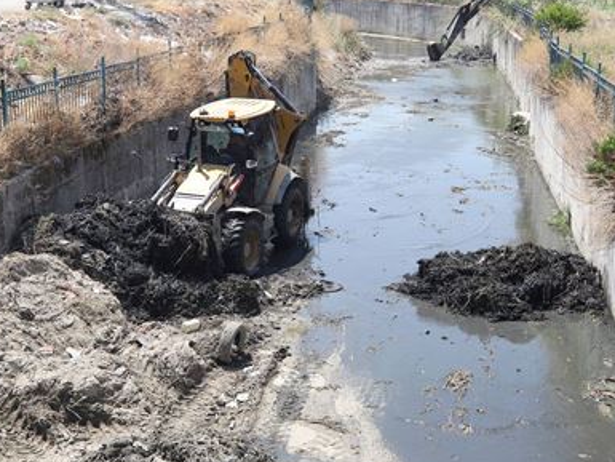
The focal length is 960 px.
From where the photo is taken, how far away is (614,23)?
31.2 metres

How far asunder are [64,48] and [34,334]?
10333 mm

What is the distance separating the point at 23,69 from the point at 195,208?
576cm

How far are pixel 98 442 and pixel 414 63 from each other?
1551 inches

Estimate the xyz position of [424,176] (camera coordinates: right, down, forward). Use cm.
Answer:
(281, -131, 2302)

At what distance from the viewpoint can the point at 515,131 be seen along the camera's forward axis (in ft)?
93.5

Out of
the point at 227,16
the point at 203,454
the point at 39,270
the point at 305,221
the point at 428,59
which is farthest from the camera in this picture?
the point at 428,59

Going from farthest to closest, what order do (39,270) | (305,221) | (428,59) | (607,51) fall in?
(428,59)
(607,51)
(305,221)
(39,270)

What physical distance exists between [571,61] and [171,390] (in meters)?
13.7

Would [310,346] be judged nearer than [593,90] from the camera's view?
Yes

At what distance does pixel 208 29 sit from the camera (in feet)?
96.0

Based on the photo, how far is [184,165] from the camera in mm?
15610

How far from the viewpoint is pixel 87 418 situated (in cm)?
1016

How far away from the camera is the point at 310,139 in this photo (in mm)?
27575

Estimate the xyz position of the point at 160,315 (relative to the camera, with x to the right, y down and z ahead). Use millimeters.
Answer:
(-1988, 1153, 13240)

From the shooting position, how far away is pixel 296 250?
1704 centimetres

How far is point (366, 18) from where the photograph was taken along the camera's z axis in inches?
2480

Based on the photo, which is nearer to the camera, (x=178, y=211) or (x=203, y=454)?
(x=203, y=454)

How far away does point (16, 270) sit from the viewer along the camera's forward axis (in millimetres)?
12170

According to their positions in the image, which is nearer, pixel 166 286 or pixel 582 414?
pixel 582 414

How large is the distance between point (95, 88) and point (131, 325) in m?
5.90

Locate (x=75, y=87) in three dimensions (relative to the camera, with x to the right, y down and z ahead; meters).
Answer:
(-3.81, -2.37, 16.30)

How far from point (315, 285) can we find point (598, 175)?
15.7ft
